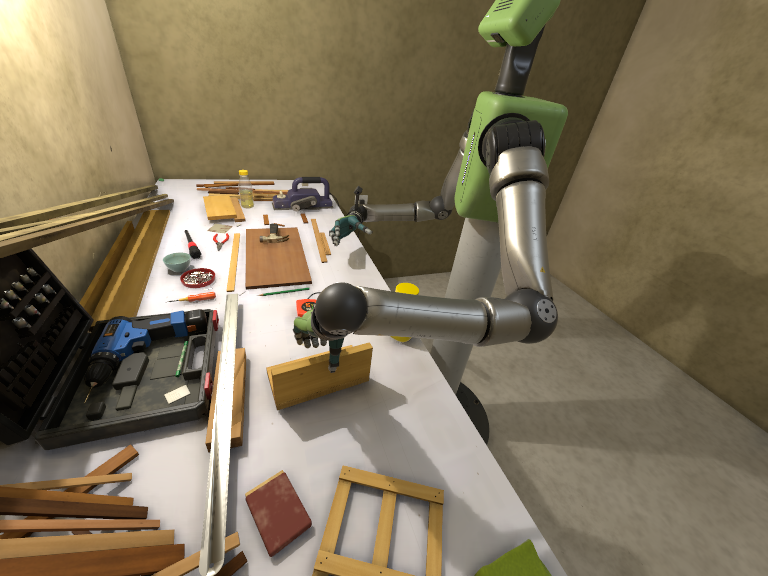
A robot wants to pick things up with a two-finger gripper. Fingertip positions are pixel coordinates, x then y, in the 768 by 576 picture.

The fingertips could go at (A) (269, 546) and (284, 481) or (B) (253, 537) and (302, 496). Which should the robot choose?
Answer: B

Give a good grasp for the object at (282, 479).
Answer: [[248, 532], [303, 493]]

